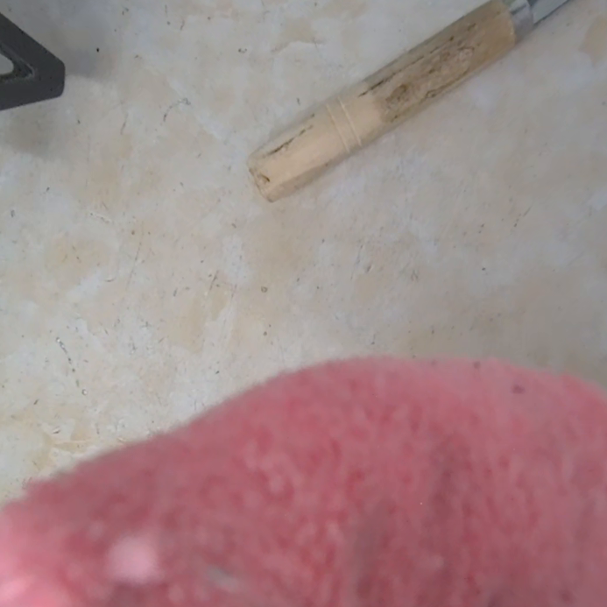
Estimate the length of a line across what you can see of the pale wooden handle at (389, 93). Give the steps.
Real size ≈ 12.8 cm
Edges: (255, 182), (510, 15)
Size in pixels = sqrt((510 - 255)^2 + (182 - 15)^2) = 305 px
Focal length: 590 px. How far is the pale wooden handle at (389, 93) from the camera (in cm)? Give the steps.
Distance = focal length * real size / size in pixels = 590 * 12.8 / 305 = 24.8 cm
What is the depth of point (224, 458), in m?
0.061
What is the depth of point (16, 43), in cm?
26.4
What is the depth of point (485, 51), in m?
0.255
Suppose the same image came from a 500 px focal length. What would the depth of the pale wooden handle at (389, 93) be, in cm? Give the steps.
Distance = focal length * real size / size in pixels = 500 * 12.8 / 305 = 21.0 cm
